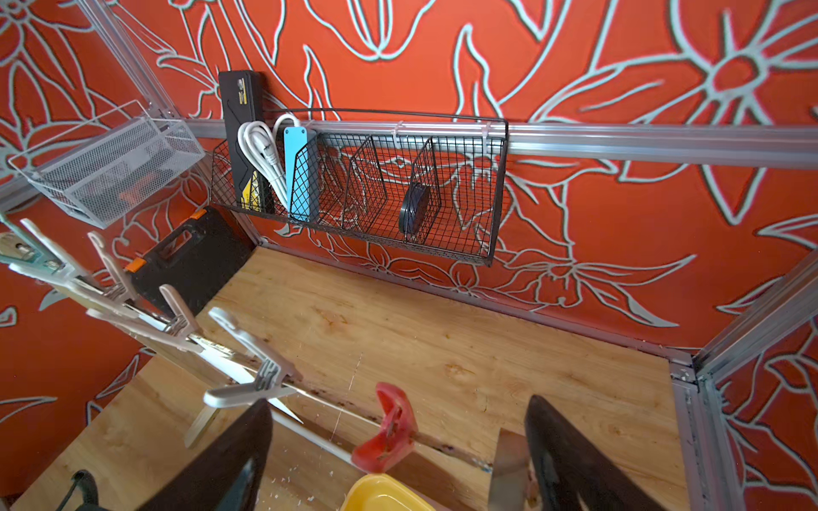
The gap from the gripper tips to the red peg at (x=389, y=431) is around 3.4 cm.
